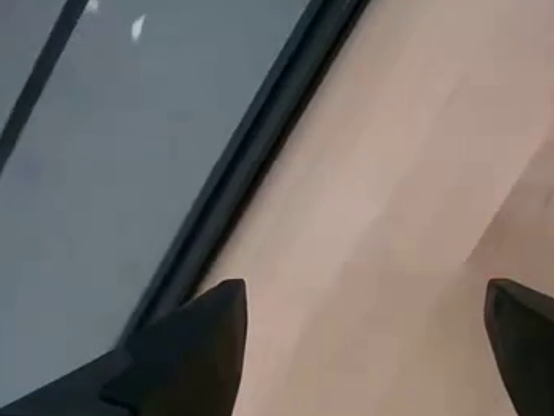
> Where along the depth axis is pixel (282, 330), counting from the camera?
273 millimetres.
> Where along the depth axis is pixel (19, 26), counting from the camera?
1565 millimetres.
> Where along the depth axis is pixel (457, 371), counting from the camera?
235 millimetres.
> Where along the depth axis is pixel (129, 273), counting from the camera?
1325 millimetres.
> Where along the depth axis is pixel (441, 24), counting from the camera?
252 millimetres.
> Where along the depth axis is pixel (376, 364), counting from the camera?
251 millimetres.
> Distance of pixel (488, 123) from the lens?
239 millimetres.
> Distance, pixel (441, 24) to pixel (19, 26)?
1612 millimetres.
